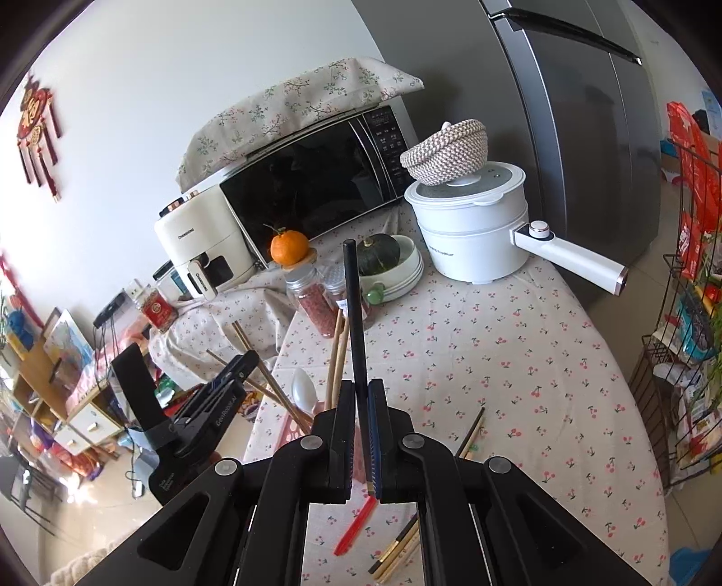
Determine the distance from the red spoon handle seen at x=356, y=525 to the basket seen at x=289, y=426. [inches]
5.9

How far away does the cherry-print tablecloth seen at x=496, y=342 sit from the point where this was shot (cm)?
39.0

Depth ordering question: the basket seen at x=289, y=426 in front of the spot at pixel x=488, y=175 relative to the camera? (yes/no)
yes

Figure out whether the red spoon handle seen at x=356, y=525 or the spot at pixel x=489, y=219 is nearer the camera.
red spoon handle seen at x=356, y=525

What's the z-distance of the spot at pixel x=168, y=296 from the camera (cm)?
74.2

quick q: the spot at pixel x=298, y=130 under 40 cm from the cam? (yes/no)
no

